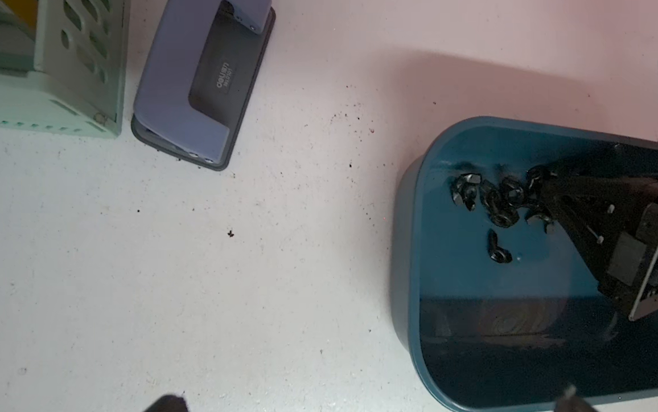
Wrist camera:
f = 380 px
<question>Looking at this photo, what's the depth of the spot at pixel column 365, row 135? Answer in cm.</question>
<answer>27.3 centimetres</answer>
<question>How far does the spot at pixel column 370, row 409 lie from the point of view of this shot? Answer in cm.</question>
<answer>26.7 centimetres</answer>
<question>distance the spot at pixel column 362, row 229 and the spot at pixel column 365, row 135
Answer in cm.</question>
<answer>6.3 centimetres</answer>
<question>If I'm looking through this camera, how far away is the spot at pixel column 94, row 181? Answer in cm.</question>
<answer>23.8 centimetres</answer>
<question>I need to know: is the spot at pixel column 628, row 233 over 44 centimetres from the camera?</question>
<answer>No</answer>
<question>How far is the spot at pixel column 531, row 69 from me, looking through this camera? Answer in cm.</question>
<answer>30.5 centimetres</answer>
